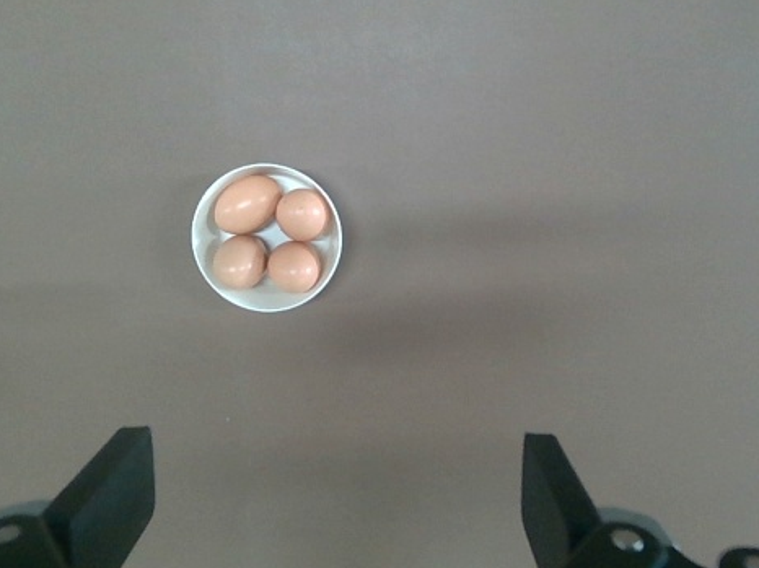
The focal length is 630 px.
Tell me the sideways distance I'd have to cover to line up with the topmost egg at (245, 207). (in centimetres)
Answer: I'd say 9.8 cm to the left.
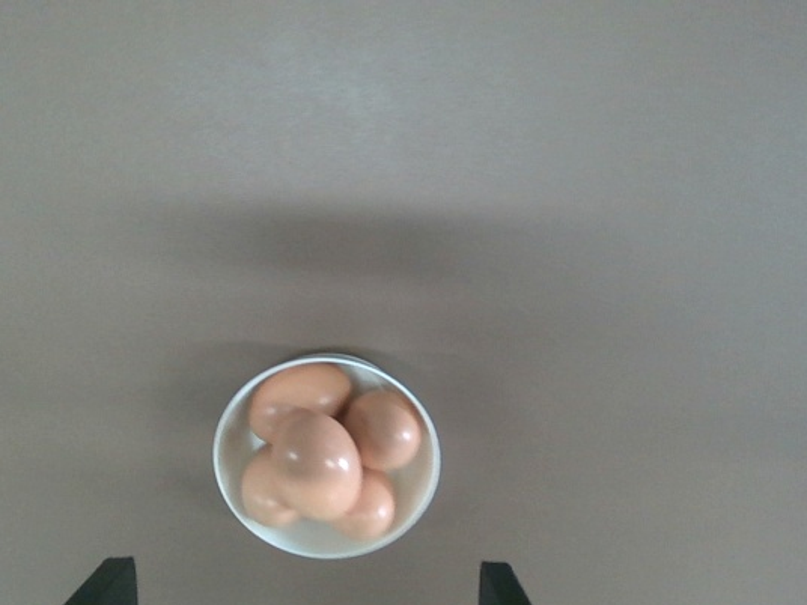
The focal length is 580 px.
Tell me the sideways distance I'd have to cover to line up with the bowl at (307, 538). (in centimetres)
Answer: I'd say 1.4 cm to the left.
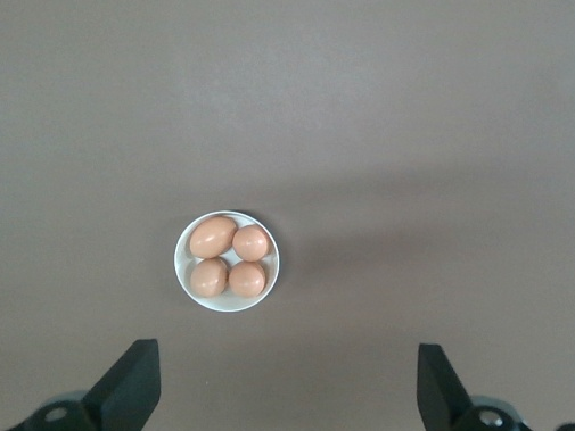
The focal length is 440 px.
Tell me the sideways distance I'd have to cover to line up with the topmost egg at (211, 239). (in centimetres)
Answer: I'd say 11.3 cm to the left.
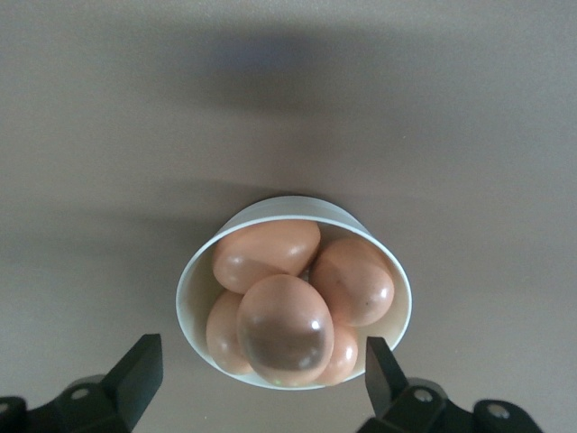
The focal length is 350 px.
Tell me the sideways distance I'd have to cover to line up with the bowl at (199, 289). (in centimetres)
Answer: I'd say 3.9 cm to the left.
